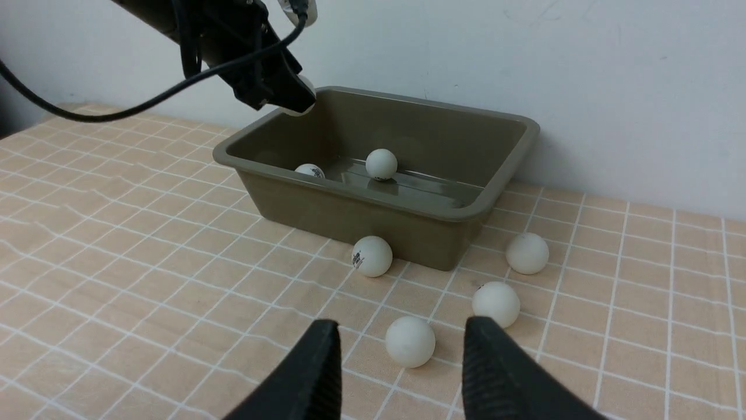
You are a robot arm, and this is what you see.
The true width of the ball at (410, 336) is 1.5in.
